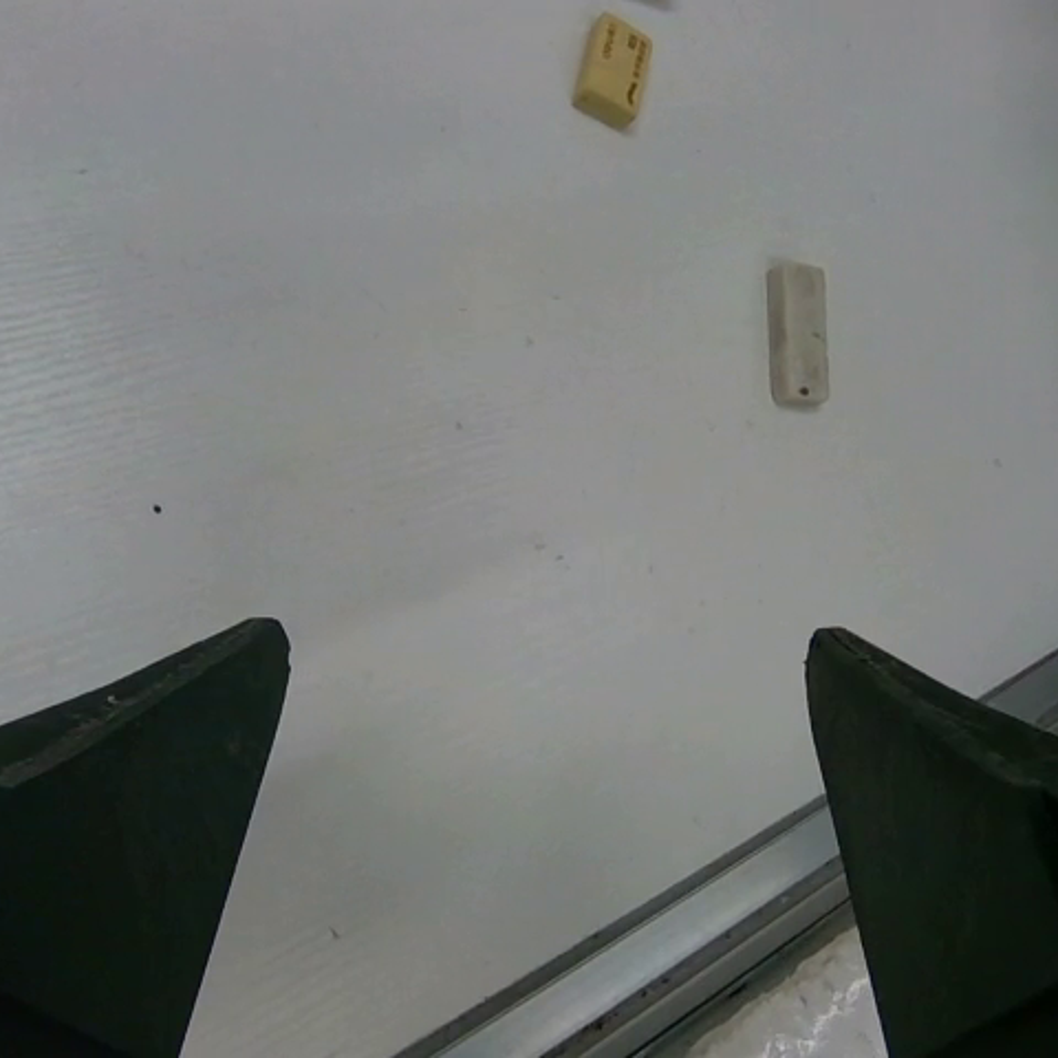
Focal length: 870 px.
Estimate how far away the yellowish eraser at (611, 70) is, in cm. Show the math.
Actual size: about 2.3 cm
Endpoints: (582, 62), (643, 79)
Apparent size = sqrt((643 - 582)^2 + (79 - 62)^2) = 63 px
Depth = focal length * actual size / apparent size = 870 * 2.3 / 63 = 31.8 cm
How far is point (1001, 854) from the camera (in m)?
0.08
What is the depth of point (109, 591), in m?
0.23
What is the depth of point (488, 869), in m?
0.27
